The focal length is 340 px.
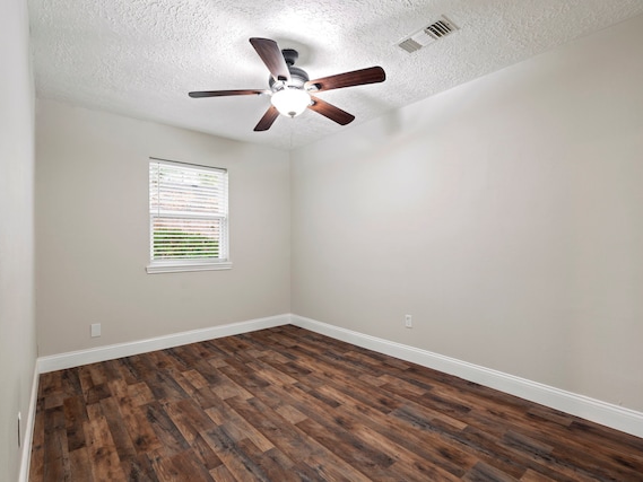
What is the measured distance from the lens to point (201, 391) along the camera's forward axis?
268 centimetres

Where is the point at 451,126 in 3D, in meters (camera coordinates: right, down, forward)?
(1.18, -1.04, 3.07)

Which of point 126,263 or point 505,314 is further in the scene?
point 126,263

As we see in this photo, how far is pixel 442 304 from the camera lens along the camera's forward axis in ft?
10.2

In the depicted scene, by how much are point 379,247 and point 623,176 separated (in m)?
2.04

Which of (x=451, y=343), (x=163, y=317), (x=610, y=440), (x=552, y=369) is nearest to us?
(x=610, y=440)

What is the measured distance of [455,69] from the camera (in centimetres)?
272

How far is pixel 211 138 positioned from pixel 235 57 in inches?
72.9

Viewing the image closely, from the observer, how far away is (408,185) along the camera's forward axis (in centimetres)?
339

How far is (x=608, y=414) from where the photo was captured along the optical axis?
222cm

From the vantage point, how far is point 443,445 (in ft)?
6.59

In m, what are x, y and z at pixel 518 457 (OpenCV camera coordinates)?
(1.10, 1.22, 1.90)

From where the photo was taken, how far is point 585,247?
91.5 inches

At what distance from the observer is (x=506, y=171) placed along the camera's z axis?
2.72 meters

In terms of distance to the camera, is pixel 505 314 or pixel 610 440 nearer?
pixel 610 440

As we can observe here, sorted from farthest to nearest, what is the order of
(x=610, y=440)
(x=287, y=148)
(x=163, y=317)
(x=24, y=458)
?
(x=287, y=148) → (x=163, y=317) → (x=610, y=440) → (x=24, y=458)

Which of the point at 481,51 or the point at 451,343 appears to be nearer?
the point at 481,51

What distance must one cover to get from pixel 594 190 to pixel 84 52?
3705 mm

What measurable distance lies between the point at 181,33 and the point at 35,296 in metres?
2.59

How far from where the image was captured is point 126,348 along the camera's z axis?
349 cm

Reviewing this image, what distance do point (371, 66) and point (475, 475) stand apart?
279 cm

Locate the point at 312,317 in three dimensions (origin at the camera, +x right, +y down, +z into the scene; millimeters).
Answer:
(-128, 1043, 4545)

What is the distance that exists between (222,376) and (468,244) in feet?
8.10
